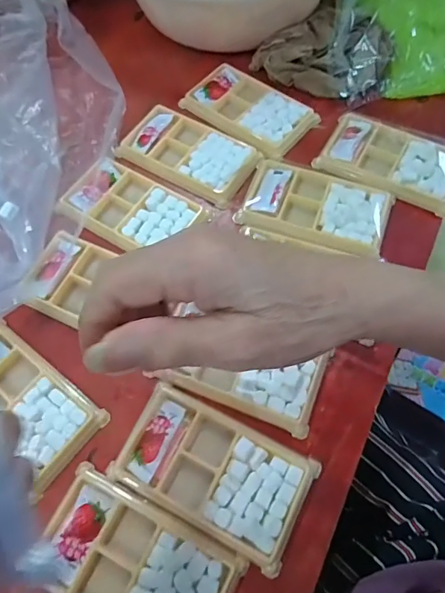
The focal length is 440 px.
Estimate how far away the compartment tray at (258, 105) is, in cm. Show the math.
Opposite edges: (199, 82), (300, 139)
Physical size ≈ 12.7 cm
Size in pixels = √((300 - 199)² + (139 - 82)²) = 116 px
Depth = focal length · physical size / size in pixels = 440 · 12.7 / 116 = 48.2 cm
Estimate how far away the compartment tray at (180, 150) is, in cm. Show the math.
Opposite edges: (134, 127), (244, 182)
Physical size ≈ 12.8 cm
Size in pixels = √((244 - 134)² + (182 - 127)²) = 123 px
Depth = focal length · physical size / size in pixels = 440 · 12.8 / 123 = 45.8 cm
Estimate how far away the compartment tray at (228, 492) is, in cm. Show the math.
Opposite edges: (128, 437), (295, 523)
Physical size ≈ 13.5 cm
Size in pixels = √((295 - 128)² + (523 - 437)²) = 188 px
Depth = focal length · physical size / size in pixels = 440 · 13.5 / 188 = 31.6 cm
